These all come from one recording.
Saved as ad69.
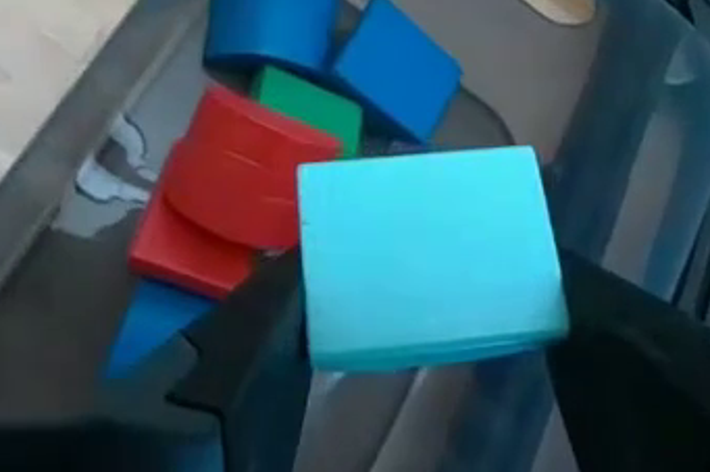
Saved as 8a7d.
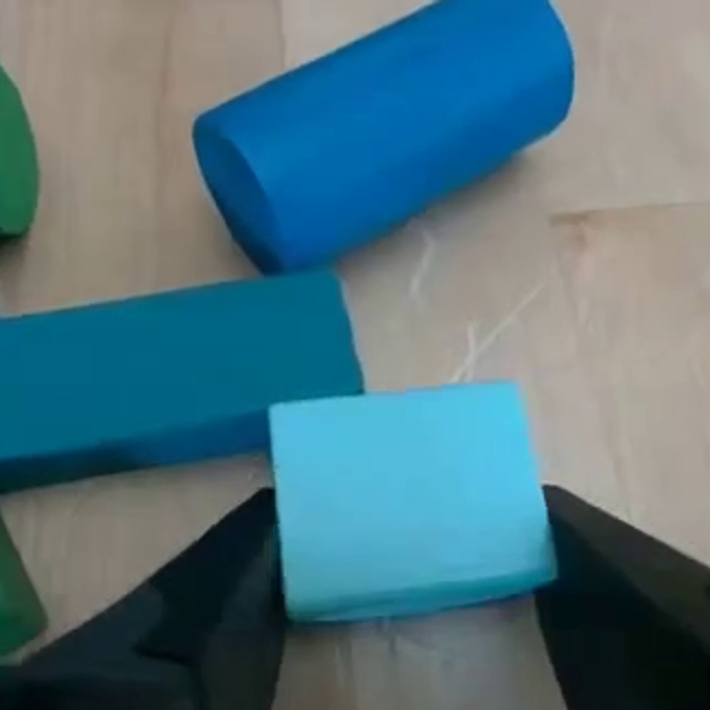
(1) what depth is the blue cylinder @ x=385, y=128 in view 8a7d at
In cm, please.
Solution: 10.8 cm
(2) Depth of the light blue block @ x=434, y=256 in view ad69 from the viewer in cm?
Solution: 9.2 cm
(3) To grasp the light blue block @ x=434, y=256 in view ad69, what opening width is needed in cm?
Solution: 3.5 cm
